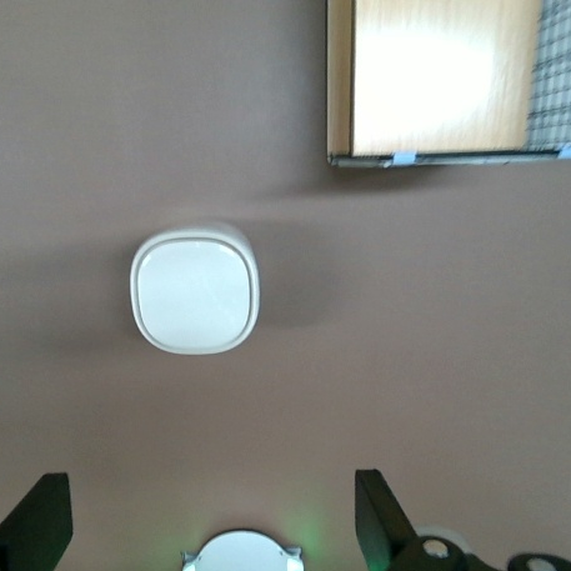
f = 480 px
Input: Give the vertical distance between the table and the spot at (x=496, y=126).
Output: approx. 9.3 cm
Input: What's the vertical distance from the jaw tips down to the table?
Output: approx. 48.1 cm
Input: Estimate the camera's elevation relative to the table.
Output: approx. 61.5 cm
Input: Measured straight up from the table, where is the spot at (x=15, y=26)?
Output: approx. 0.0 cm
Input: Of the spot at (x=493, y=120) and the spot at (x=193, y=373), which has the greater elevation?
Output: the spot at (x=493, y=120)
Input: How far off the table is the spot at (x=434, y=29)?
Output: approx. 11.0 cm
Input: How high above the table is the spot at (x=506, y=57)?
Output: approx. 10.0 cm
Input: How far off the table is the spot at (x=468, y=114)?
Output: approx. 9.5 cm
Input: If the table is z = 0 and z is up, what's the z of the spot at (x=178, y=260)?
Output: approx. 14.3 cm
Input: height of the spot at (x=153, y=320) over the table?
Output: approx. 14.1 cm
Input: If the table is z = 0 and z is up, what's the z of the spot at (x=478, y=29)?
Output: approx. 10.8 cm
